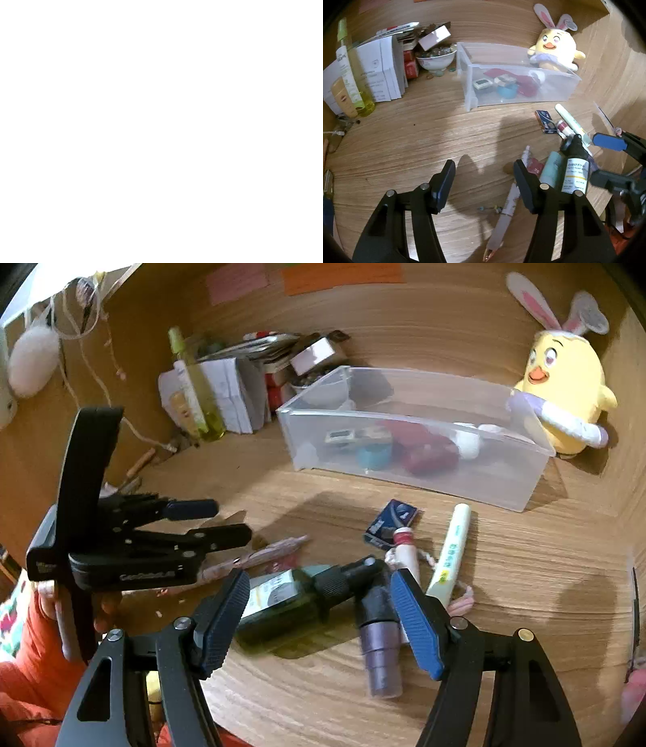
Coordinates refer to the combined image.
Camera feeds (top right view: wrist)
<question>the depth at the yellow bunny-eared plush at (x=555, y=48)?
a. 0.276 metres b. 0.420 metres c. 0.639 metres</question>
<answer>a.</answer>
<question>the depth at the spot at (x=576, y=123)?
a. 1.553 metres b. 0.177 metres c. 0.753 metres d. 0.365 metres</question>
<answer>b.</answer>
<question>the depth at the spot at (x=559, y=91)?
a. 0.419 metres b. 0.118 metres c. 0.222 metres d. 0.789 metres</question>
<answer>c.</answer>
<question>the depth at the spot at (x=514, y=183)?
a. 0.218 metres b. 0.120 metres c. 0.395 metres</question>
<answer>b.</answer>
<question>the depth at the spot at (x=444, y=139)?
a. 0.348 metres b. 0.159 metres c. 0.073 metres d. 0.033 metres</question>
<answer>b.</answer>
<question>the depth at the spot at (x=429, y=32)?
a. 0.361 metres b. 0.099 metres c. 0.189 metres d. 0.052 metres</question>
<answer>c.</answer>
